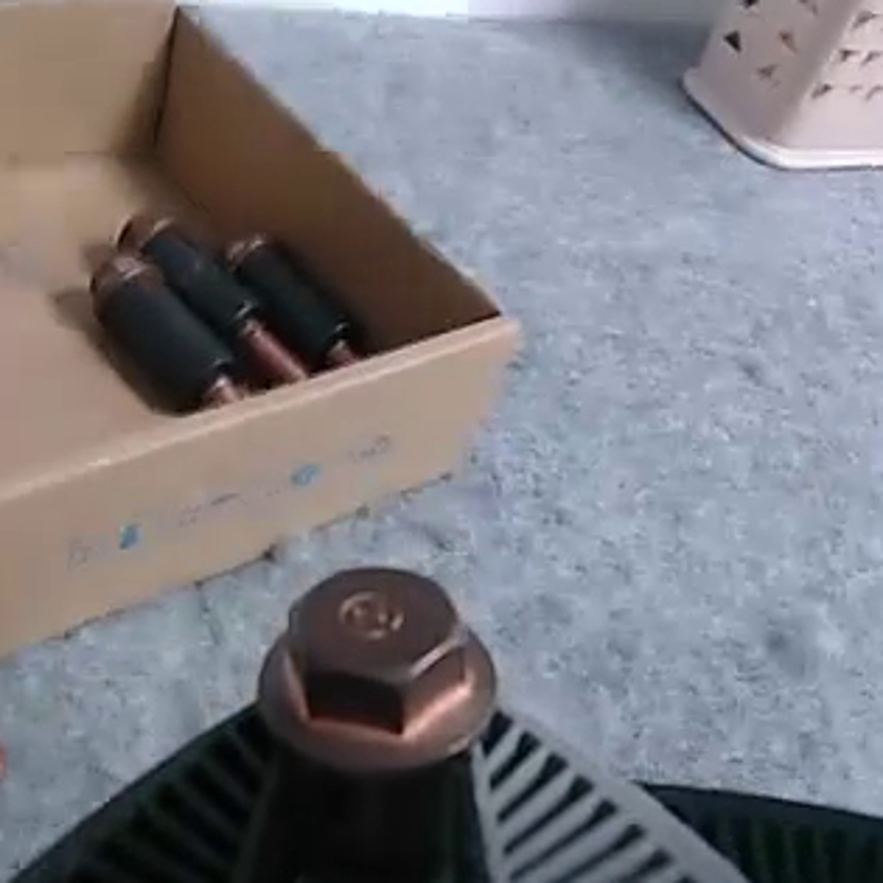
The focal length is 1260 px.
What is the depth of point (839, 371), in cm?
38.6
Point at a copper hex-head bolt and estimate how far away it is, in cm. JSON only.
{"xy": [377, 679], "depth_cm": 10.4}
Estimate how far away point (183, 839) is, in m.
0.10
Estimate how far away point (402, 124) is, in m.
0.40
